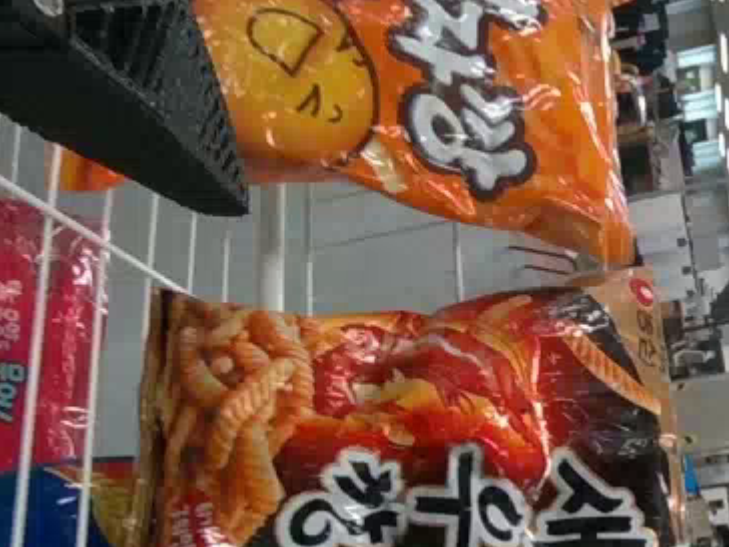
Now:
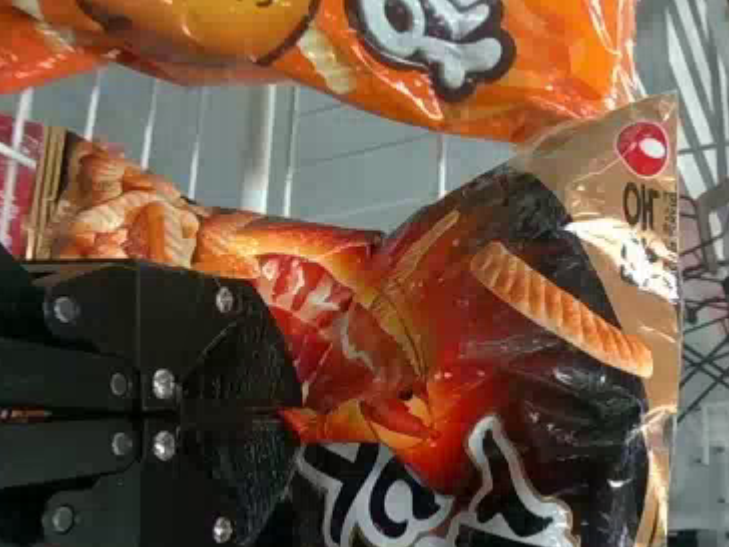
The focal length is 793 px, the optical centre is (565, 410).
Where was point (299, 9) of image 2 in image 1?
[362, 124]
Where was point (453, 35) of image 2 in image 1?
[486, 146]
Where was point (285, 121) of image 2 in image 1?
[299, 207]
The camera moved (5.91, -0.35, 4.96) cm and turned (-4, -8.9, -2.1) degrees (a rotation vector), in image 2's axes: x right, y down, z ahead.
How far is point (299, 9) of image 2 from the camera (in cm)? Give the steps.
Same point in image 1: (362, 124)
Lens distortion: small
Without the rotation = (362, 124) rotated by (4, 8.9, 2.1) degrees = (497, 63)
Disparity in x = 497 - 299 = 198 px
Pixels from centre = 497 - 565 = -68 px
Depth = (focal length · move right - pixels from centre · move ahead) / disparity = (793 · 5.91 - (-68) · 4.96) / 198 = (4686.63 - (-337.28)) / 198 = 5023.91 / 198 = 25.4 cm
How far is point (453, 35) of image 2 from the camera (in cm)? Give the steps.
Same point in image 1: (486, 146)
Lens distortion: small
Without the rotation = (486, 146) rotated by (4, 8.9, 2.1) degrees = (620, 83)
Disparity in x = 620 - 453 = 167 px
Pixels from centre = 620 - 565 = 55 px
Depth = (focal length · move right - pixels from centre · move ahead) / disparity = (793 · 5.91 - 55 · 4.96) / 167 = (4686.63 - 272.8) / 167 = 4413.83 / 167 = 26.4 cm
